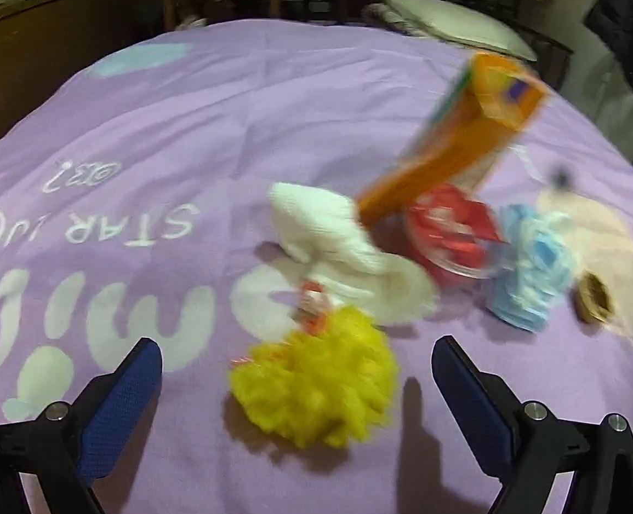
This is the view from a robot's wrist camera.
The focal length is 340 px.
Would you say the white crumpled tissue at (324,229) or the purple bedspread at (131,147) is farther from the camera?
The purple bedspread.

How far away from the viewer does the red-filled plastic cup at (454,234) sit?
~0.14 meters.

Can you tell how far point (113,211) is from the camera?
~0.17 meters.

Can you tell how far the leaning orange carton at (456,142) is from the camera?
~0.10 meters.

i need the depth for the blue face mask at (530,266)
~0.13 meters.

